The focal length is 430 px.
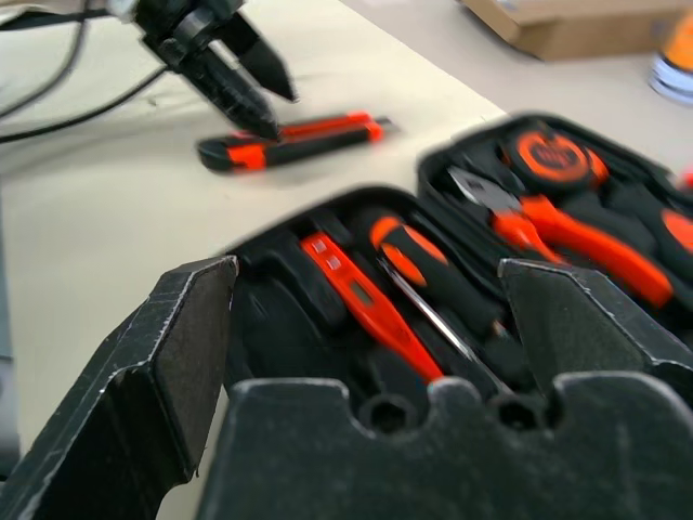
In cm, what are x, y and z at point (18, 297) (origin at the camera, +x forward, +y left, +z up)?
(22.6, 17.3, -2.1)

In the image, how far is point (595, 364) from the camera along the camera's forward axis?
2.65 inches

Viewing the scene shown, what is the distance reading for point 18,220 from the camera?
0.866 ft

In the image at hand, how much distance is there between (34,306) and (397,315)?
19.0cm

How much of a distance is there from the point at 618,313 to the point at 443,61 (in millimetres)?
399

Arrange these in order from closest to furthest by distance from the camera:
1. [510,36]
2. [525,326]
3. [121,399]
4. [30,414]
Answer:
[121,399] → [525,326] → [30,414] → [510,36]

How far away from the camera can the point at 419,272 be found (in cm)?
22.2

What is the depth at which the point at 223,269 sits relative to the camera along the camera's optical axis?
94 millimetres

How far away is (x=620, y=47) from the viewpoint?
40.7 cm

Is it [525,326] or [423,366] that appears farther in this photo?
[423,366]

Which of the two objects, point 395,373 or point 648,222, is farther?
point 648,222

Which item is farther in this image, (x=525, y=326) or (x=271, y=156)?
(x=271, y=156)

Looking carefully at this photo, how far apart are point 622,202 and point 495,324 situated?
0.128 m

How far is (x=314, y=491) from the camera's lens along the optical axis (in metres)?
0.040

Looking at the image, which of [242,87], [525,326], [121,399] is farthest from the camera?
[242,87]

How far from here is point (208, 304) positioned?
81 millimetres

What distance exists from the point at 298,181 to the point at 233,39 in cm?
10.9

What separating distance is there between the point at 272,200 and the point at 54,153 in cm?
17.1

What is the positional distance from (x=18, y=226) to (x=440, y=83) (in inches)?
13.30

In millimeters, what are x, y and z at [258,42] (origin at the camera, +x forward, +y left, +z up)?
(299, 59, 152)

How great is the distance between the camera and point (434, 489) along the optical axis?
0.130 ft

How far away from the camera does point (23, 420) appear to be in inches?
7.22

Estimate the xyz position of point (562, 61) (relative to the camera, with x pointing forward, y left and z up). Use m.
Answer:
(0.400, -0.208, 0.187)
